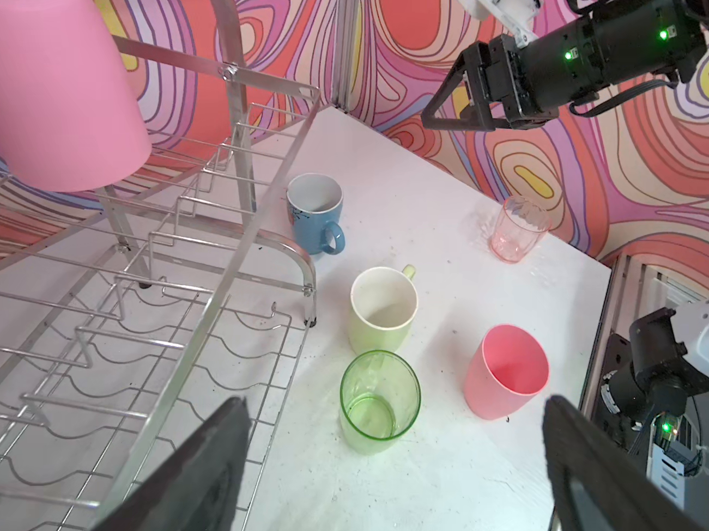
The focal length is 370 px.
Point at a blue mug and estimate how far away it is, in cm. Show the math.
Pixel: (314, 191)
Edge pixels: (313, 173), (317, 253)
Span in pixels = √((317 − 313)² + (253 − 173)²) = 80 px
Physical span ≈ 11.6 cm
Depth = focal length × physical span / span in pixels = 370 × 11.6 / 80 = 53.6 cm
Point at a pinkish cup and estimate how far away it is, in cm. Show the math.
Pixel: (488, 388)
Edge pixels: (482, 418), (530, 334)
Span in pixels = √((530 − 482)² + (418 − 334)²) = 97 px
Physical span ≈ 11.2 cm
Depth = focal length × physical span / span in pixels = 370 × 11.2 / 97 = 42.7 cm
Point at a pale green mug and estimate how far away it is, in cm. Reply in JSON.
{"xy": [383, 295], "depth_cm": 48.6}
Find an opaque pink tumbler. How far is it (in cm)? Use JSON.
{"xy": [41, 71], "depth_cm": 19.2}
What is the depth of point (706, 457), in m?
0.479
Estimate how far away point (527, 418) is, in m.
0.473
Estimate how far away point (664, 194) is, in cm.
63.9
